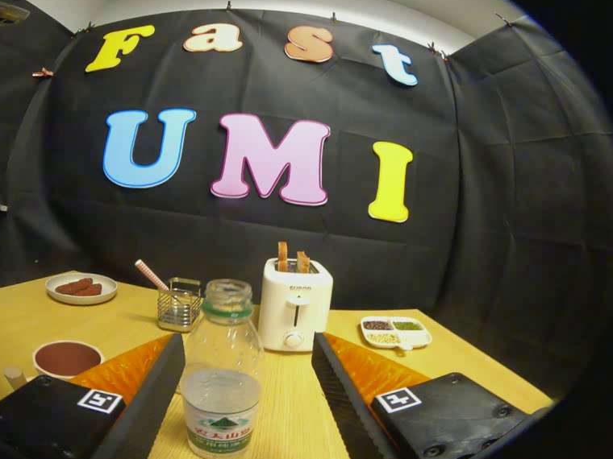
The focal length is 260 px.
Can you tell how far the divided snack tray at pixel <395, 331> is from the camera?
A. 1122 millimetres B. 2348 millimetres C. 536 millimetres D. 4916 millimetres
C

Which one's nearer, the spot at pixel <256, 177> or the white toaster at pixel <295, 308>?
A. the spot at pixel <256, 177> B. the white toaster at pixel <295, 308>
B

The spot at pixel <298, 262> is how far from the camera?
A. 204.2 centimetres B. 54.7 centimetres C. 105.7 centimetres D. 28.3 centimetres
B

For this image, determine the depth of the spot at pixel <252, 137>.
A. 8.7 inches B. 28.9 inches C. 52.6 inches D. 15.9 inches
B

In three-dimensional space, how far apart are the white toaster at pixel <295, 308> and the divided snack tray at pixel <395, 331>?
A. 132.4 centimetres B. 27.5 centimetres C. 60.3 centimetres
B

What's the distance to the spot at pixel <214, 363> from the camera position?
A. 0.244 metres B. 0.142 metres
B

